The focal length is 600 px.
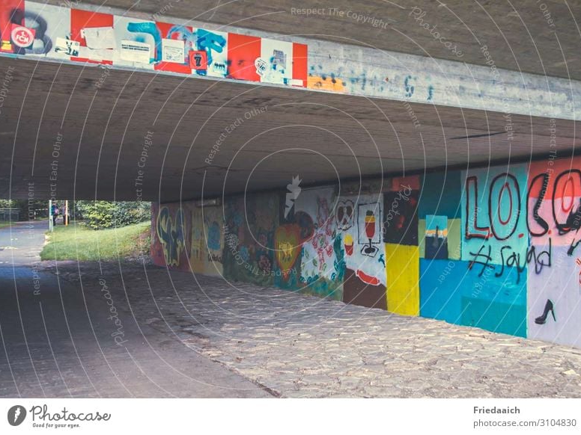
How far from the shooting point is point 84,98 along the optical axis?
18.0ft

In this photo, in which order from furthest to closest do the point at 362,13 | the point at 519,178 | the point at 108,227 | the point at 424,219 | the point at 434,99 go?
the point at 108,227 → the point at 424,219 → the point at 519,178 → the point at 434,99 → the point at 362,13

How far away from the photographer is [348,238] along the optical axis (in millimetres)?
13325

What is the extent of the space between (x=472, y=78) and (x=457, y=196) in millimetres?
4694

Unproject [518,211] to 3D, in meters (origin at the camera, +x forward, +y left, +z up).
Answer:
(9.20, -3.52, 0.10)

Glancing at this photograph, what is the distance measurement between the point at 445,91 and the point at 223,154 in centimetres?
483

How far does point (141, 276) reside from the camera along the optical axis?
2067 cm

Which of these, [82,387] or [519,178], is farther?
[519,178]

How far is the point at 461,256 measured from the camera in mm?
10250

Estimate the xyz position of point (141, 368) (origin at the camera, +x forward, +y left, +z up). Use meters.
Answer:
(7.27, 1.82, -1.84)

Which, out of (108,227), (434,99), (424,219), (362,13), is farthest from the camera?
(108,227)

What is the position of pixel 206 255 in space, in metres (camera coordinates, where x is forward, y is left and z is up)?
(21.41, 3.02, -1.38)

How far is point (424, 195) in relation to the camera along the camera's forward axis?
11.1 metres

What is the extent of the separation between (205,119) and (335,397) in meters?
3.27

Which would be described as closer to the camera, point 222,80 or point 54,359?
point 222,80

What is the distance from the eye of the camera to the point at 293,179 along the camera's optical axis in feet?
46.2

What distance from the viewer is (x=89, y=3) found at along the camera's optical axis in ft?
14.5

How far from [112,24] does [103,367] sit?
4.43 metres

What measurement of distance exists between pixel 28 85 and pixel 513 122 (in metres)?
4.99

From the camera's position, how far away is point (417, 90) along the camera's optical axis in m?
5.69

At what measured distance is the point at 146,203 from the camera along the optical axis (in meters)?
40.7

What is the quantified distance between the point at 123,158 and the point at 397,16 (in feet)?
21.7

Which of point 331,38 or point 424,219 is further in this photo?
point 424,219
